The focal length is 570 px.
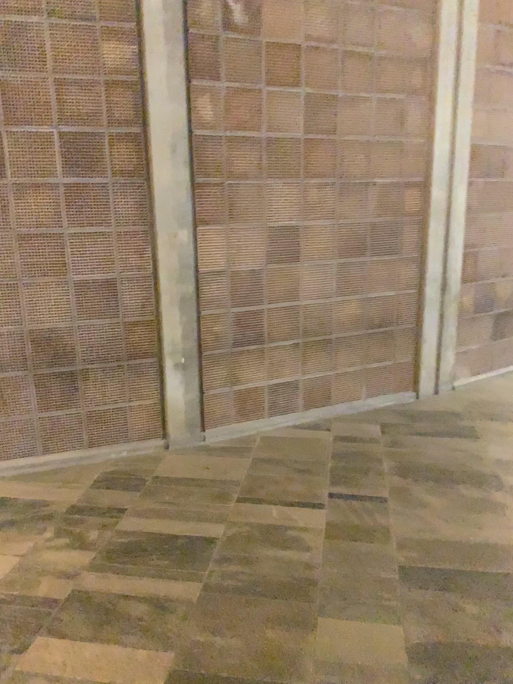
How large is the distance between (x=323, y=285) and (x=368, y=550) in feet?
5.91

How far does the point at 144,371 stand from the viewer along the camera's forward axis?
333 centimetres

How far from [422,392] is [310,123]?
2099mm

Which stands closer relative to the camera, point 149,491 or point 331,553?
point 331,553

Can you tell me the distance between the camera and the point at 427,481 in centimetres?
298

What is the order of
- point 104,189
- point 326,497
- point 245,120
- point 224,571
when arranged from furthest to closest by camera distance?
point 245,120 → point 104,189 → point 326,497 → point 224,571

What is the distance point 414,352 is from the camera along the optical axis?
13.6 ft

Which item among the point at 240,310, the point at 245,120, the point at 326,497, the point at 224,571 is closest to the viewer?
the point at 224,571

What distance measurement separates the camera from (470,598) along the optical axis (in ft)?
6.93

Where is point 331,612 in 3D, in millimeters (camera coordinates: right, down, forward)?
(276, 1008, 2062)

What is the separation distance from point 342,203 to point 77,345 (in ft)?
6.08

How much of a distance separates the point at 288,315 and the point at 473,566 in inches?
72.8

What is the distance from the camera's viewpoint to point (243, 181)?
3.33 meters

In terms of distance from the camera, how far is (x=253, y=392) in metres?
3.66

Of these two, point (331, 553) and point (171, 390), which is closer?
point (331, 553)

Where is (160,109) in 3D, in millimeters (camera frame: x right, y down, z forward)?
(-509, -1203, 3037)

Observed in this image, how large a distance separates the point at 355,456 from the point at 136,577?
1.49m

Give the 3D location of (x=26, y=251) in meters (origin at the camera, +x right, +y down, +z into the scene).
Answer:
(-1.20, -0.44, 2.98)

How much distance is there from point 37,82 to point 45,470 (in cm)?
205

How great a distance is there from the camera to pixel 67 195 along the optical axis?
9.79 ft

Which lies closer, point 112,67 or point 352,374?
point 112,67

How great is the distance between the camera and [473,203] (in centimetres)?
418

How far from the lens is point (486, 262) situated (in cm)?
431
